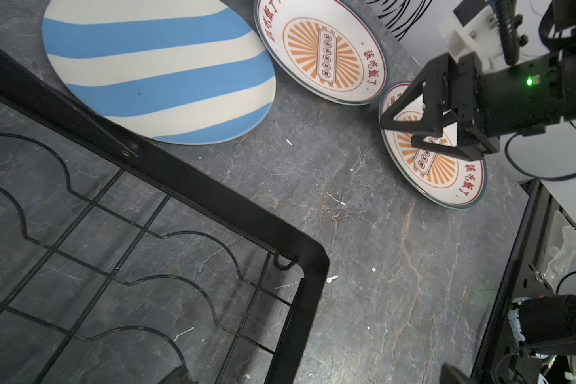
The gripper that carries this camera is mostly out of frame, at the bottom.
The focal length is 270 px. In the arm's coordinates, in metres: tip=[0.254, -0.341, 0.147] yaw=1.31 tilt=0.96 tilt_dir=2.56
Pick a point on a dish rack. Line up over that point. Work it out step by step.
Dish rack: at (83, 315)
Spot straight below the gripper: (246, 362)
Offset right in the image ≈ -0.111 m
Offset up in the image ≈ 0.026 m
Image right, in the arm's axes = (cos(yaw), sin(yaw)) = (cos(1.31), sin(1.31)) = (0.258, 0.966)
Image up, in the arm's axes = (-sin(yaw), cos(yaw)) = (-0.966, 0.258)
Move = offset right × image right + offset up × image up = -0.111 × (0.258, 0.966) + 0.026 × (-0.966, 0.258) = (-0.054, -0.101) m
Target = tip + move = (0.254, -0.341) + (-0.054, -0.101) = (0.200, -0.442) m
Distance to move = √((-0.054)² + (-0.101)²) = 0.115 m
Lined up already (within 0.02 m)? 0.115 ≥ 0.02, so no
